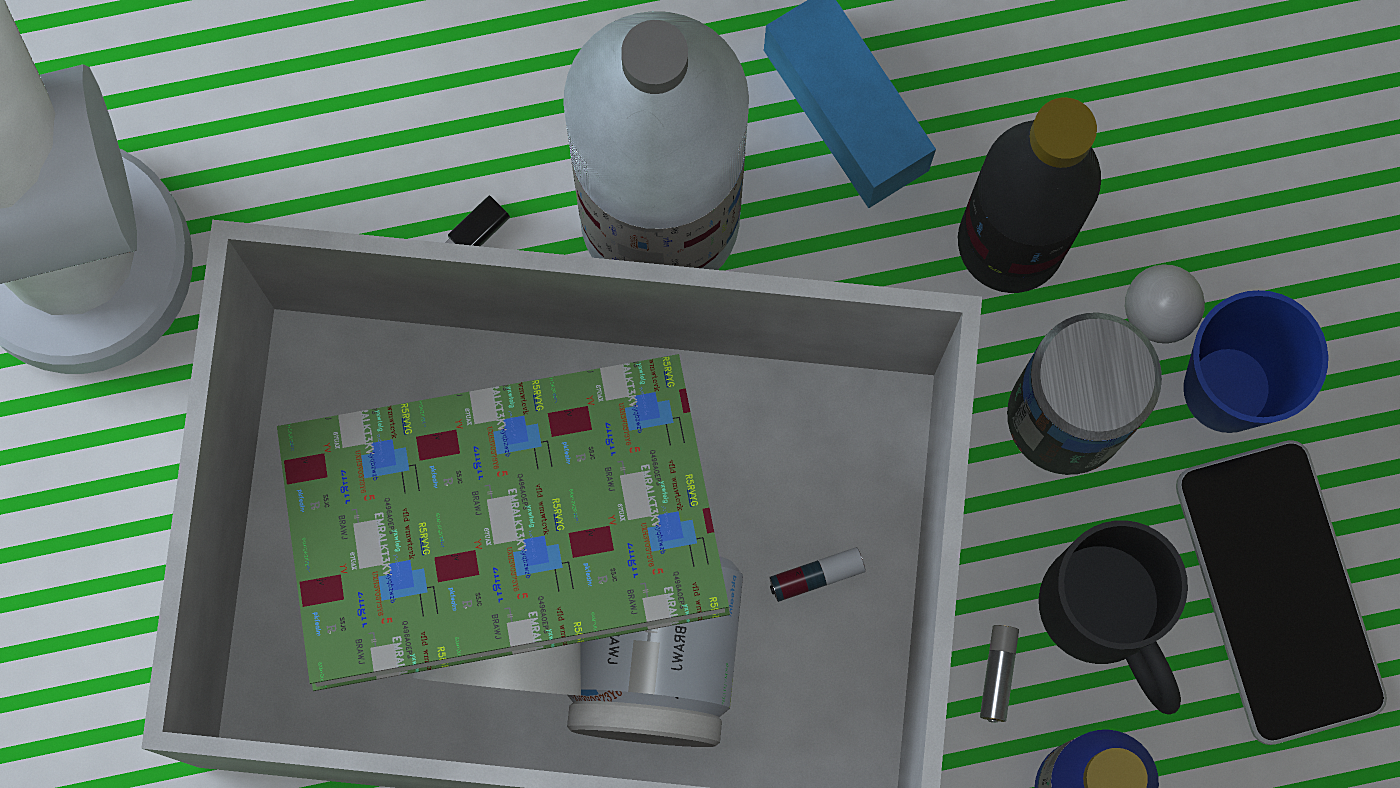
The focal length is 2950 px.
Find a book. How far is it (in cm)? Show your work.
Location: (499, 522)
Edges: (294, 558), (704, 483)
Size in the image = √((704 − 294)² + (558 − 483)²) = 417 px
Physical size ≈ 20.4 cm
Depth = focal length × physical size / size in the image = 2950 × 20.4 / 417 = 144.3 cm
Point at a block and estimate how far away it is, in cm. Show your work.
Location: (848, 99)
Edges: (811, 122), (884, 73)
Size in the image = √((884 − 811)² + (122 − 73)²) = 88 px
Physical size ≈ 4.9 cm
Depth = focal length × physical size / size in the image = 2950 × 4.9 / 88 = 164.3 cm
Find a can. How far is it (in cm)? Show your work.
Location: (1084, 393)
Edges: (1032, 356), (1134, 432)
Size in the image = √((1134 − 1032)² + (432 − 356)²) = 127 px
Physical size ≈ 6.4 cm
Depth = focal length × physical size / size in the image = 2950 × 6.4 / 127 = 148.7 cm
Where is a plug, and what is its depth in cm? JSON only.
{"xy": [479, 224], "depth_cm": 161.7}
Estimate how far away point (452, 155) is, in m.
1.634
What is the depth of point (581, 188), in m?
1.478
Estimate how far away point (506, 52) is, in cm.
164.5
